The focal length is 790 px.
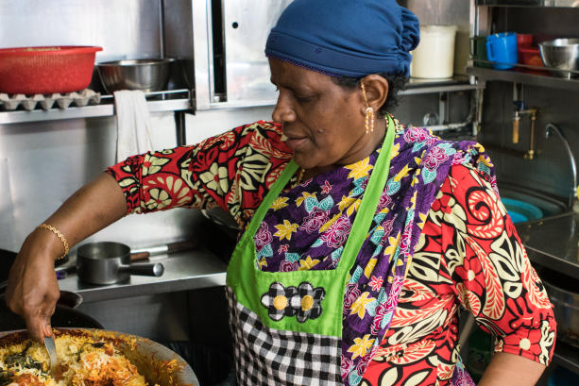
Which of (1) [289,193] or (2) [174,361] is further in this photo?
(1) [289,193]

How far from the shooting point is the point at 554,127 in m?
3.84

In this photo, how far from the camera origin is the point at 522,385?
1.53m

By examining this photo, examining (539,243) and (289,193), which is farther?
(539,243)

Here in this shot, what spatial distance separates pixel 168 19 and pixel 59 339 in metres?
2.17

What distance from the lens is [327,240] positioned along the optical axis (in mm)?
1660

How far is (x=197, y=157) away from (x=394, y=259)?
0.60 meters

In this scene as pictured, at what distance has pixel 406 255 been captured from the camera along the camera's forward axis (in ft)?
5.21

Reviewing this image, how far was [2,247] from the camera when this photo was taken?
3374 mm

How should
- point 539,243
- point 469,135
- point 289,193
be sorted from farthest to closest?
1. point 469,135
2. point 539,243
3. point 289,193

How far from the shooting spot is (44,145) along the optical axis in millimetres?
3394

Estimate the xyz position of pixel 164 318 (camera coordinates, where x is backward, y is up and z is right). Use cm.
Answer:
(-381, -59, -59)

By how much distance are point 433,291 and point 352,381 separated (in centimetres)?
24

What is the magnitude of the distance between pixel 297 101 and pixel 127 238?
2.14m

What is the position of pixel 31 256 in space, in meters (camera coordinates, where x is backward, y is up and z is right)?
(-1.68, -0.13, -0.54)

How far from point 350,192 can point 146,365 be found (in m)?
0.54

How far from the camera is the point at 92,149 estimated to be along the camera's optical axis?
3468 millimetres

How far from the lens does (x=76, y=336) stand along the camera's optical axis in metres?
1.69

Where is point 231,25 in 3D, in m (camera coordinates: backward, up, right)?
(-3.33, 0.71, -0.24)

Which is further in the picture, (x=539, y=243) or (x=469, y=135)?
(x=469, y=135)

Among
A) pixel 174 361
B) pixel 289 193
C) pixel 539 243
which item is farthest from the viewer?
pixel 539 243

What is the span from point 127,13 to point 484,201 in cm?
237

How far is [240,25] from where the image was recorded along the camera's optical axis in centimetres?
335
